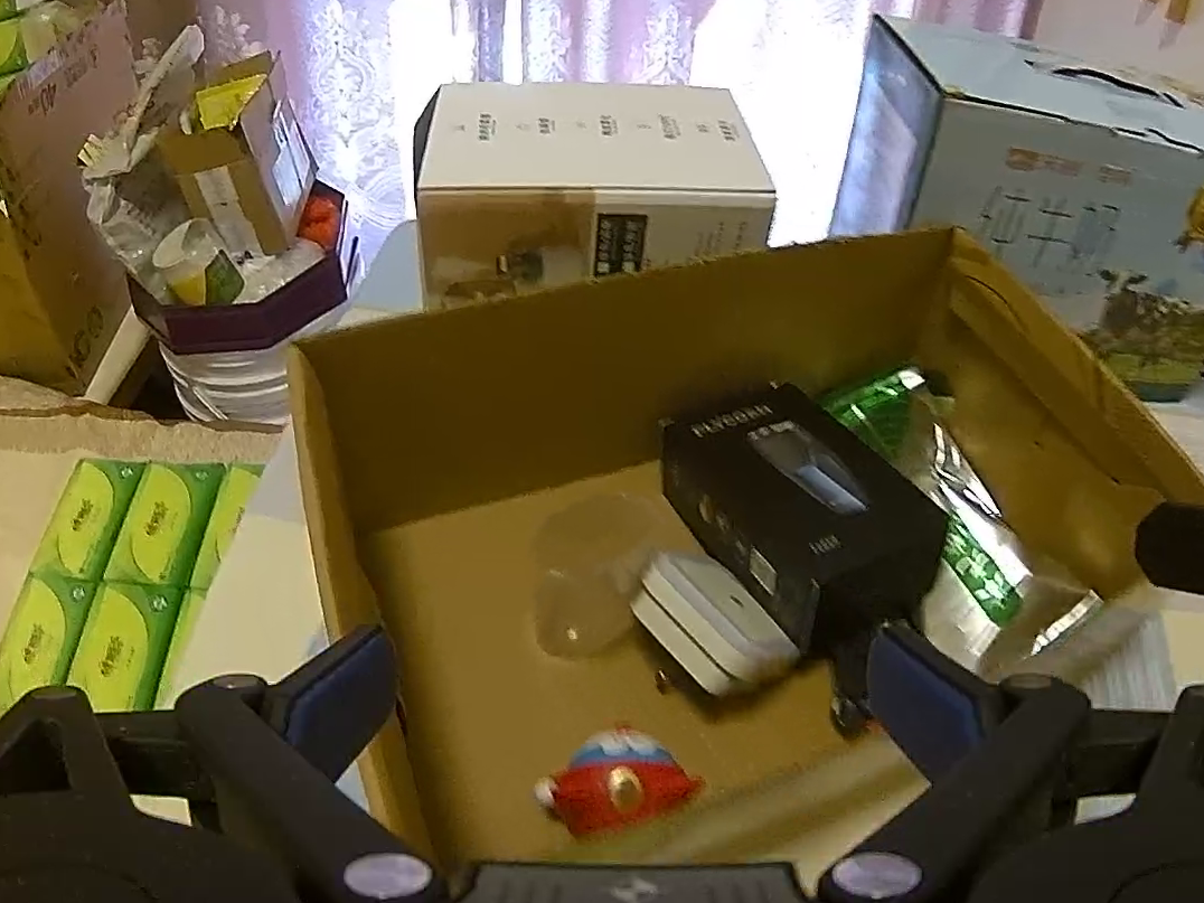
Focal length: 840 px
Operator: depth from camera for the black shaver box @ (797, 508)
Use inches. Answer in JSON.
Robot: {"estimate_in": 14.0}
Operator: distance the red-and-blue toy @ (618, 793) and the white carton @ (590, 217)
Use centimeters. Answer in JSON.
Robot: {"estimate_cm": 26.2}
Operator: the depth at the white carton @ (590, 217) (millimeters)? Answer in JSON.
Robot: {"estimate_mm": 394}
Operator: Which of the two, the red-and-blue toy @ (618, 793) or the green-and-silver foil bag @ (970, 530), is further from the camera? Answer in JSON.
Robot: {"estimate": "green-and-silver foil bag"}
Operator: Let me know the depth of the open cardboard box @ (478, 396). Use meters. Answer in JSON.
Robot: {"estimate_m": 0.359}
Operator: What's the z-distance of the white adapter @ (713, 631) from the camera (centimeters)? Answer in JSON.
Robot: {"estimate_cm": 32.0}
